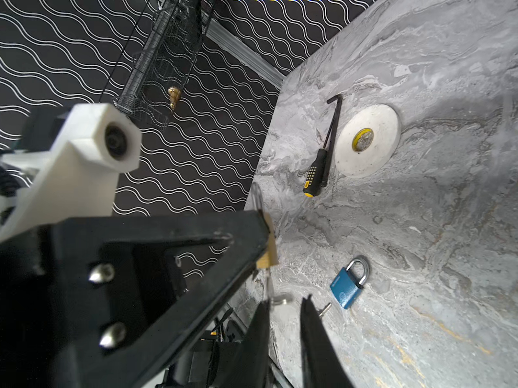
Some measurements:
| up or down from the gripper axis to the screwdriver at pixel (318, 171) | down |
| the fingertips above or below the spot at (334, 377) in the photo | above |
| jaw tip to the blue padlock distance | 22.2 cm |
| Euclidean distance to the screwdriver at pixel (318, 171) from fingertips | 33.3 cm |
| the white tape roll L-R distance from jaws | 12.6 cm right |
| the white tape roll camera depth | 34.7 cm |
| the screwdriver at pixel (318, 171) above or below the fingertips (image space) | above |
